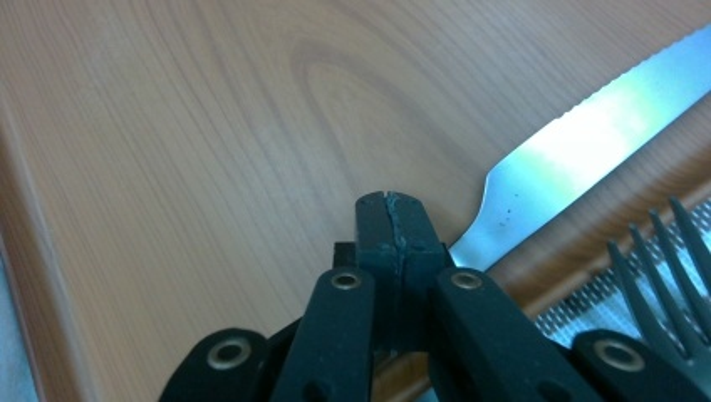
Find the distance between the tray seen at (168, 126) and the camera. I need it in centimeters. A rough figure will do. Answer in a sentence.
The tray seen at (168, 126) lies at roughly 15 centimeters from the camera.
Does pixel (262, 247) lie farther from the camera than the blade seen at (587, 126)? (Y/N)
Y
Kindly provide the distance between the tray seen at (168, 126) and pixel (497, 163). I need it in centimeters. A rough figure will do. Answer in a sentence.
In the real scene, the tray seen at (168, 126) and pixel (497, 163) are separated by 13 centimeters, point to point.
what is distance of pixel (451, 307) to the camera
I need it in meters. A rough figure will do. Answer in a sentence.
From the lens, pixel (451, 307) is about 0.06 meters away.
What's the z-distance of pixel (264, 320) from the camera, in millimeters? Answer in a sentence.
The depth of pixel (264, 320) is 119 millimeters.
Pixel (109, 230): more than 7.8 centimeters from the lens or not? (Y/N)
Y
